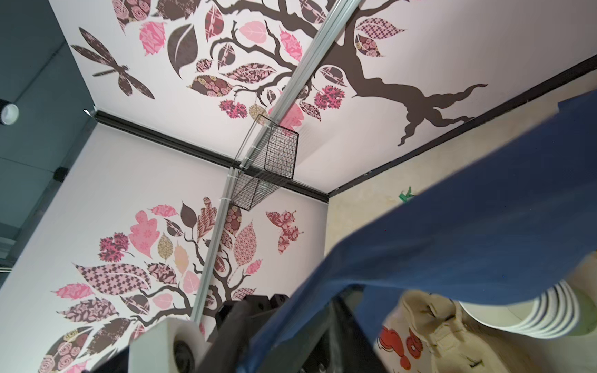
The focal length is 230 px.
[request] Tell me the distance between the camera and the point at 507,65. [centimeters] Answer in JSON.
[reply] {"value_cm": 48.6}
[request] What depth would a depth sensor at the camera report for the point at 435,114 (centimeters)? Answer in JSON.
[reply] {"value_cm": 62.0}
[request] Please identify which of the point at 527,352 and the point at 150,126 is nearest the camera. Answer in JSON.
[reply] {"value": "point at 527,352"}
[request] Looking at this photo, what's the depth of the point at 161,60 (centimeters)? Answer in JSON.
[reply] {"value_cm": 55.7}
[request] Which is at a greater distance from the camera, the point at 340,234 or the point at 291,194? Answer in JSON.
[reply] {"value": "point at 291,194"}
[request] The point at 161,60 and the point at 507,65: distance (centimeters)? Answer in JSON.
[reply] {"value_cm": 77.6}
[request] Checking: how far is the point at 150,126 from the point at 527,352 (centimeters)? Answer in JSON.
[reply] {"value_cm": 108.8}
